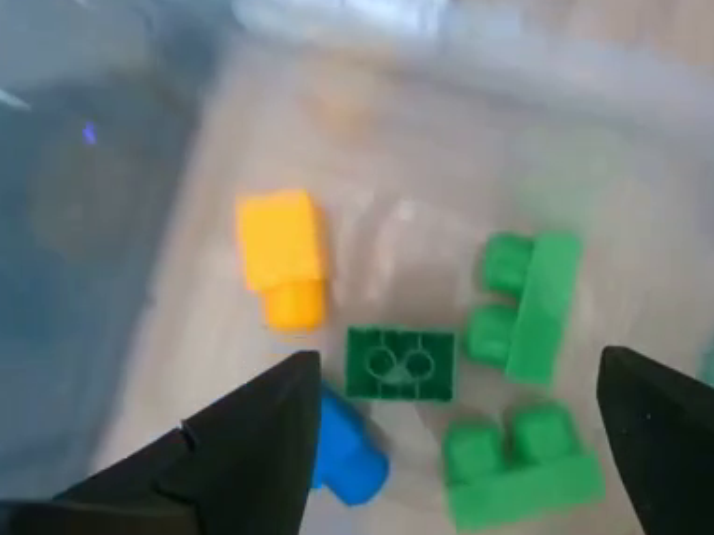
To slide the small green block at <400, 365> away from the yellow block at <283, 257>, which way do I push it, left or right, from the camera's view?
Right.
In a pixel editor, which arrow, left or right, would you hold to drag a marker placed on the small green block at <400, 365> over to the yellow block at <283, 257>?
Left.
